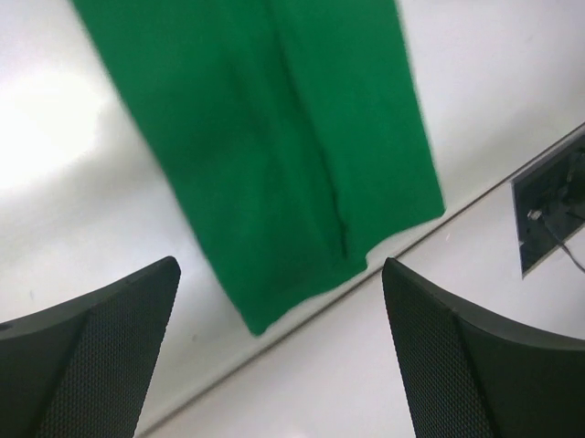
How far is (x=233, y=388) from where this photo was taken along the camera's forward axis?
0.279 meters

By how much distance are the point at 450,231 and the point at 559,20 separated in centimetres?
22.6

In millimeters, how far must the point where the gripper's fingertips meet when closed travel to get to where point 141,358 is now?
62

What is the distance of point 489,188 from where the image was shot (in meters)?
0.355

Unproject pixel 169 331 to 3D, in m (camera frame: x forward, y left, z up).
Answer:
(0.250, 0.086, -0.077)

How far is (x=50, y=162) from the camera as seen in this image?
0.641 ft

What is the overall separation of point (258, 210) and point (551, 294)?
1.384 ft

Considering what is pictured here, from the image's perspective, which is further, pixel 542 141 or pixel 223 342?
pixel 542 141

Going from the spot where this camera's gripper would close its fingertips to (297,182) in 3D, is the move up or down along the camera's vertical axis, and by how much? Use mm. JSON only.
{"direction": "up", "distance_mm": 44}

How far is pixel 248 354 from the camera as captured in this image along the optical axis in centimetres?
28.3

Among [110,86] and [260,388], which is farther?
[260,388]

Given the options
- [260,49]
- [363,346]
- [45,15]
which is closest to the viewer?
[45,15]

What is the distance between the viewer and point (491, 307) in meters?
0.401

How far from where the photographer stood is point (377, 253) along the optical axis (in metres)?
0.313

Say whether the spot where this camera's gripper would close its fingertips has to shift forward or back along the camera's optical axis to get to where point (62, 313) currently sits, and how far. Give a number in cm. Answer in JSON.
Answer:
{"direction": "back", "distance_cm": 6.3}

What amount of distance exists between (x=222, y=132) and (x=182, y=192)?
46 mm

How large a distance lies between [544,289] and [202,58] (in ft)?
1.543

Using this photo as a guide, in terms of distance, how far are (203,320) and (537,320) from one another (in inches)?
16.97

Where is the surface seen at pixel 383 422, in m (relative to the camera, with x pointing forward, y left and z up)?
(0.371, -0.095, -0.209)

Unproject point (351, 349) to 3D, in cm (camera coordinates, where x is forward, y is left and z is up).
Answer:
(32.2, -5.3, -11.4)

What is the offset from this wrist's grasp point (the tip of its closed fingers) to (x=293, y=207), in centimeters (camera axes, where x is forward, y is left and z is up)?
(10.7, -0.7, 2.7)

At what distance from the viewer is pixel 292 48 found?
9.13 inches

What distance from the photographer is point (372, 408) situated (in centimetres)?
35.7

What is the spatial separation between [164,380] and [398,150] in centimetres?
25.0

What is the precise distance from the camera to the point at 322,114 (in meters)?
0.254

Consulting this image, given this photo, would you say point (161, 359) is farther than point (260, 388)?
No

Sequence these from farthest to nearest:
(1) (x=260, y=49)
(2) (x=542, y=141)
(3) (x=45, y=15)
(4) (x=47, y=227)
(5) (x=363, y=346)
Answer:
(2) (x=542, y=141) → (5) (x=363, y=346) → (1) (x=260, y=49) → (4) (x=47, y=227) → (3) (x=45, y=15)
